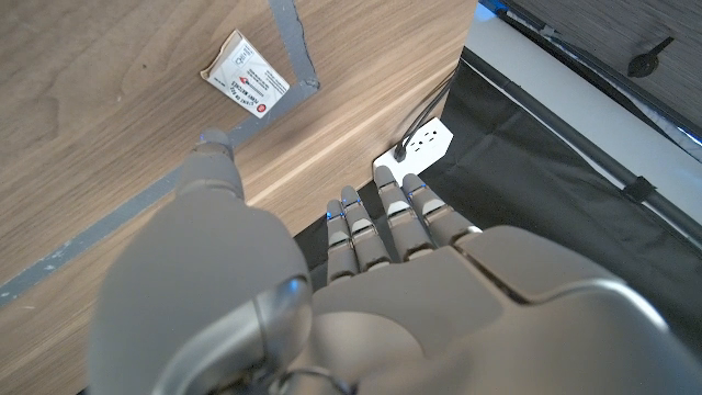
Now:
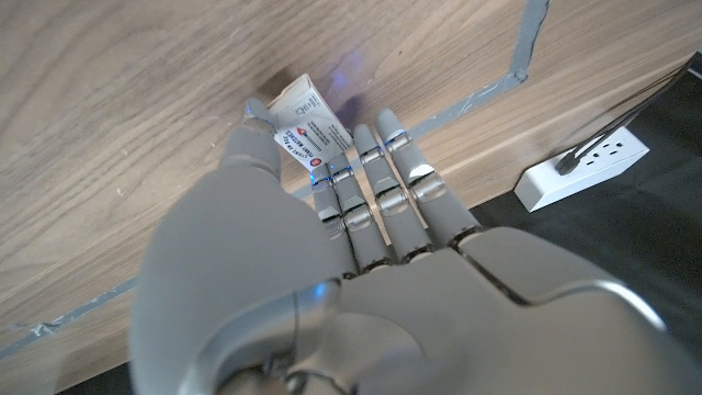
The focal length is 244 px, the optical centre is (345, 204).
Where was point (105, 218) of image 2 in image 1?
out of view
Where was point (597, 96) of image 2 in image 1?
[401, 95]
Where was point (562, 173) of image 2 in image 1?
[398, 161]
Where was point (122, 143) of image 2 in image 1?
out of view
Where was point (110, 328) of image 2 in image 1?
out of view
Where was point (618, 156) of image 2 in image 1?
[435, 141]
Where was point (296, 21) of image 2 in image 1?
out of view
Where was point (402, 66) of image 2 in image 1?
[158, 80]
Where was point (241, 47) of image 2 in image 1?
out of view
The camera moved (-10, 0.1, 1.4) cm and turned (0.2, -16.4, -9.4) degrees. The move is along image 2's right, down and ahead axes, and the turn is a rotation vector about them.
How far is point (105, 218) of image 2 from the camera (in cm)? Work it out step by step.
In image 1: out of view, so can't triangulate
Estimated depth ≈ 21.2 cm
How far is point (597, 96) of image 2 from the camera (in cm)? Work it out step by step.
In image 1: (401, 95)
Lens distortion: small, but non-square pixels can throw off triangulation
Estimated depth ≈ 27.5 cm
